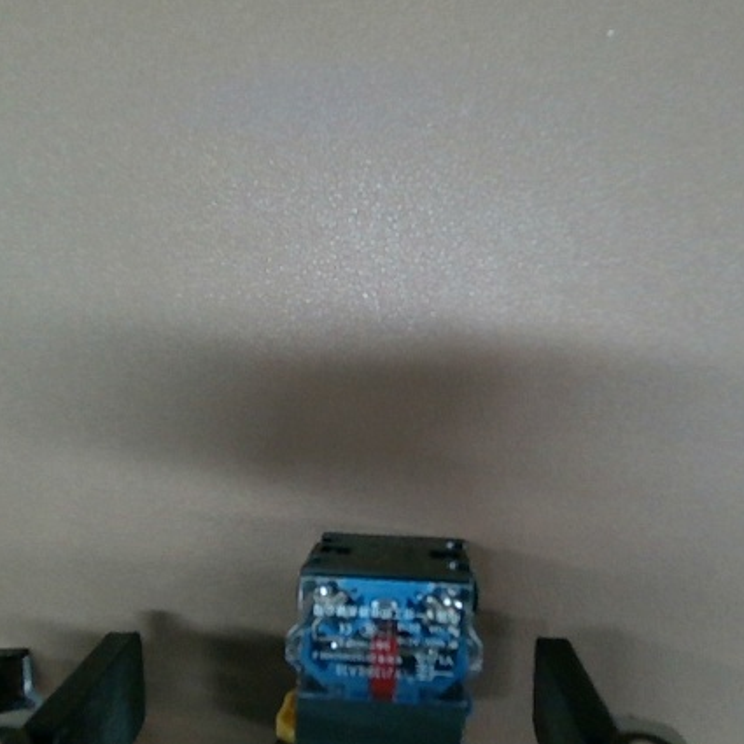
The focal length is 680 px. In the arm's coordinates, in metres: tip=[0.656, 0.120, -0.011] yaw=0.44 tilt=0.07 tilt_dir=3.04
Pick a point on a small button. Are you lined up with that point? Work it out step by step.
Small button: pixel (382, 659)
Going straight down, the gripper lands at: (344, 655)
Error right in the image ~ 0.011 m
Error up in the image ~ 0.017 m
Image right, in the arm's axes = (cos(yaw), sin(yaw)) = (cos(0.44), sin(0.44)) = (0.905, 0.426)
Image up, in the arm's axes = (-sin(yaw), cos(yaw)) = (-0.426, 0.905)
Move = error right * image right + error up * image up = 0.011 * (0.905, 0.426) + 0.017 * (-0.426, 0.905) = (0.003, 0.020) m
Target = tip + move = (0.656, 0.120) + (0.003, 0.020) = (0.659, 0.140) m
Distance to move = sqrt(0.003**2 + 0.020**2) = 0.02022 m
Lined up (within 0.02 m)? 0.02022 >= 0.02, so no
